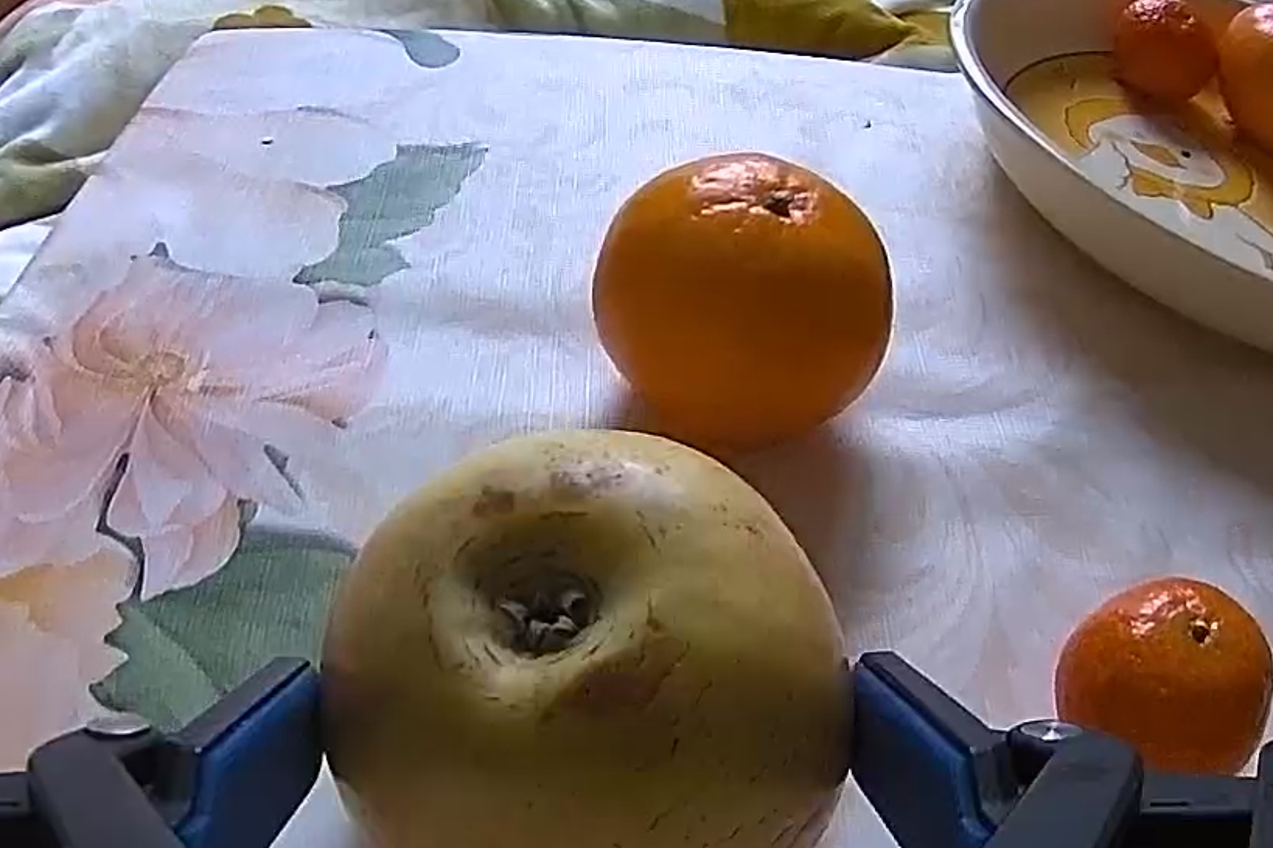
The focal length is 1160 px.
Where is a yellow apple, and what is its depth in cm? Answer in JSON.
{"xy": [588, 687], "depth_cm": 11.6}
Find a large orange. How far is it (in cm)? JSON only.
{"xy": [743, 294], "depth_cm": 20.1}
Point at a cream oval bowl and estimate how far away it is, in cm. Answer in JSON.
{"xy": [1046, 14], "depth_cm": 34.2}
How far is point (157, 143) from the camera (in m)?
0.298
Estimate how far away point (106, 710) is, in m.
0.176
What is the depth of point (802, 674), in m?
0.123
